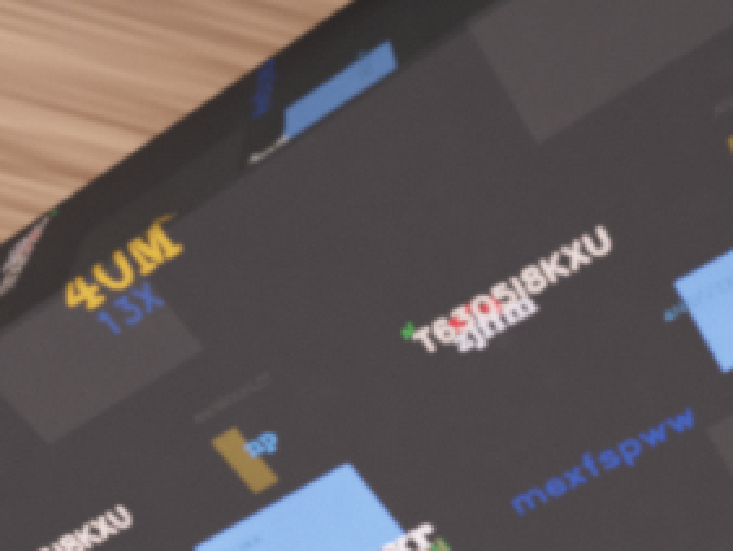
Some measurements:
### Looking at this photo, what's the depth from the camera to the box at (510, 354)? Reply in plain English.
Its depth is about 16.3 cm.

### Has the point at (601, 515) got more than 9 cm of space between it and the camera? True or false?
True.

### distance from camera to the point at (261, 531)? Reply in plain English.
I'd estimate 17.5 cm.

